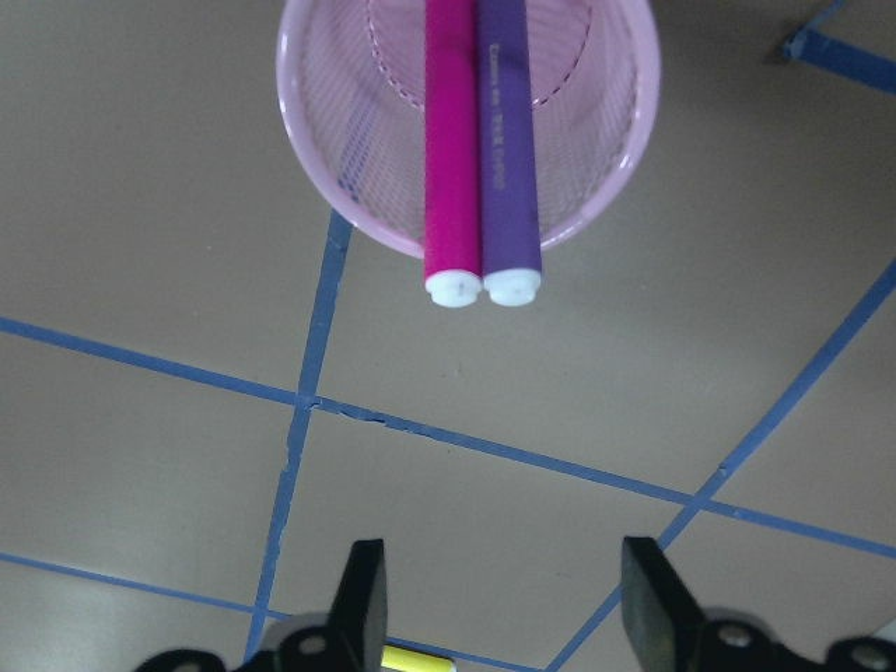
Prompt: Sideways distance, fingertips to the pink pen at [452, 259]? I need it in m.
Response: 0.012 meters left

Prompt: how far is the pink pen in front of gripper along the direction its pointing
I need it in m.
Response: 0.006 meters

